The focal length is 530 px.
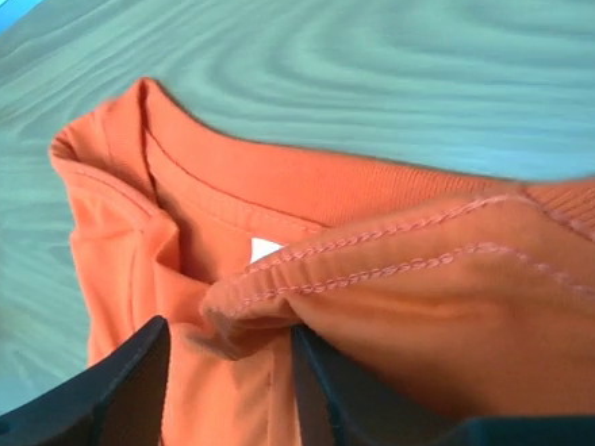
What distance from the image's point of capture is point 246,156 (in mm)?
163

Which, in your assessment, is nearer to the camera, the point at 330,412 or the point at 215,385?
the point at 330,412

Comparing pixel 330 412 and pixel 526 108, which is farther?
pixel 526 108

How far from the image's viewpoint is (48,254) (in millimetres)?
313

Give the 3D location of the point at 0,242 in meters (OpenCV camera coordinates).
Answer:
(-0.231, 0.015, 0.393)

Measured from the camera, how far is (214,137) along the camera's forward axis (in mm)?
175

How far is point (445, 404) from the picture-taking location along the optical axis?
11.1 cm

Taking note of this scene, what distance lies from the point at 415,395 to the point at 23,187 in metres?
0.312

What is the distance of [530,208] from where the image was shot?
9.7 cm

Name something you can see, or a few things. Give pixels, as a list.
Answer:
- small white neck label (267, 249)

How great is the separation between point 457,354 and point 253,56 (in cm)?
10.3

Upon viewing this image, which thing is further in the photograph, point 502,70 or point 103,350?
point 103,350

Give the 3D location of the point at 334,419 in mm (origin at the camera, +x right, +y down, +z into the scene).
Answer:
(6, 30, 79)

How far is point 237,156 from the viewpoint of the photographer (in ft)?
0.546

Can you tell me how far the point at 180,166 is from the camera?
0.614 feet

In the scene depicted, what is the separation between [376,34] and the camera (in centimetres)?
12.8

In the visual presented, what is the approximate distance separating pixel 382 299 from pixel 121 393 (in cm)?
5.9

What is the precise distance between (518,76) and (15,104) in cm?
32.9
